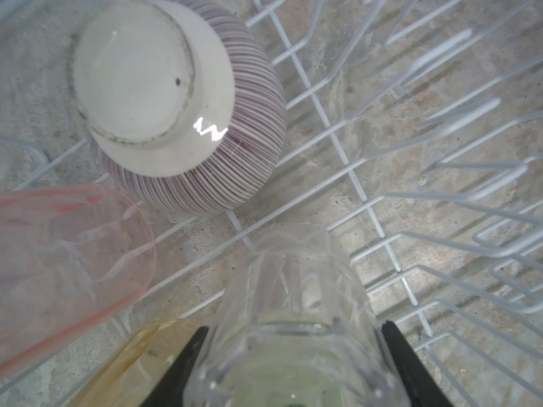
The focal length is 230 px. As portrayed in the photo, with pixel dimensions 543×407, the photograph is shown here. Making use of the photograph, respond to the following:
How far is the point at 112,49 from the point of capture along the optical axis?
9.0 centimetres

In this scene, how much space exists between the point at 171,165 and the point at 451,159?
0.613 feet

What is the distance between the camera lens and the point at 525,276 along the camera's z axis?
163 mm

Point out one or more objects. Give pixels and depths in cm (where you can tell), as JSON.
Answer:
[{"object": "yellow tumbler", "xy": [143, 351], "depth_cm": 13.4}, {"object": "upturned striped bowl", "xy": [184, 116], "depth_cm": 9.3}, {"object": "pink tumbler", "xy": [46, 253], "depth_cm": 10.1}, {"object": "clear tumbler", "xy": [297, 282]}]

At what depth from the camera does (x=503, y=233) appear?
0.530ft

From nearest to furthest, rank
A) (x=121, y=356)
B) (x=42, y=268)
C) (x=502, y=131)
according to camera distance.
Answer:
(x=42, y=268) < (x=121, y=356) < (x=502, y=131)

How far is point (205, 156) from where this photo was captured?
0.105 m

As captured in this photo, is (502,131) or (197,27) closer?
(197,27)

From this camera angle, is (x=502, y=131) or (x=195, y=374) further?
(x=502, y=131)

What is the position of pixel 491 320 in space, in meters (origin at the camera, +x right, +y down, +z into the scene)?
(0.176, 0.087, 0.168)

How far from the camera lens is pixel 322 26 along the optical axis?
161 mm

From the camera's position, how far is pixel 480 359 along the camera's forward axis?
0.562ft

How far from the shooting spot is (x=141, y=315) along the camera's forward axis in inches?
7.56

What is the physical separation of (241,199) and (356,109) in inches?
4.09

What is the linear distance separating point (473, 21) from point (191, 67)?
0.194m

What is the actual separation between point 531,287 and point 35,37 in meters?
0.412

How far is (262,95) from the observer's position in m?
0.111

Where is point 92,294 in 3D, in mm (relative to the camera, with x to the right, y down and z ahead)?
(-87, 41, 116)
